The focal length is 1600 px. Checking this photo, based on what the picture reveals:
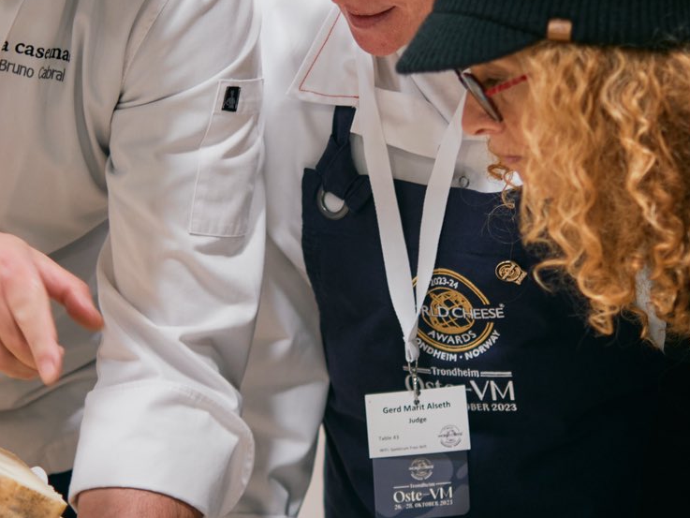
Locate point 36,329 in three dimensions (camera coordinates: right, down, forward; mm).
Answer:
(-219, 50, 1136)

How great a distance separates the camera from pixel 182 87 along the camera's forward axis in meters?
1.43

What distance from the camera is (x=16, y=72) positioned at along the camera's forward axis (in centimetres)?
144

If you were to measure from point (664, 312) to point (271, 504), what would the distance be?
546 millimetres

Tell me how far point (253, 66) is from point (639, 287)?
0.42 metres

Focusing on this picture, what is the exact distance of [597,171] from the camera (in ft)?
3.52

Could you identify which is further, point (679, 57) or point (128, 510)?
point (128, 510)

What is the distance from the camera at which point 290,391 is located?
1.58 meters

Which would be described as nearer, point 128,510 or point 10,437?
point 128,510

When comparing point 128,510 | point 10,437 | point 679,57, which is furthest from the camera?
point 10,437

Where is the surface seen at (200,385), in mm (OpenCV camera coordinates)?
(-125, 109, 1388)

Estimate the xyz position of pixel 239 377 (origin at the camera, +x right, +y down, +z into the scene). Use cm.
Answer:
(-10, 11, 147)

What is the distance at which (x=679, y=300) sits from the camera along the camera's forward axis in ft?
3.79

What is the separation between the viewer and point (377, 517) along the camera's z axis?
5.03 ft

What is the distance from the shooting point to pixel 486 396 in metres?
1.49

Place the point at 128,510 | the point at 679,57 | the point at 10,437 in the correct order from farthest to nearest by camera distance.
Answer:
the point at 10,437 > the point at 128,510 > the point at 679,57

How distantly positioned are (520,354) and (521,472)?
4.4 inches

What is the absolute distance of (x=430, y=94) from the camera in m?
1.48

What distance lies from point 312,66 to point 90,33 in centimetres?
22

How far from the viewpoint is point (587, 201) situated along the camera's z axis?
1.07 meters

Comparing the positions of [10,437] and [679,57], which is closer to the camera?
[679,57]

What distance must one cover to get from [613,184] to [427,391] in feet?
1.49

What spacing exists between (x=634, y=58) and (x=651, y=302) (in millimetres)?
201
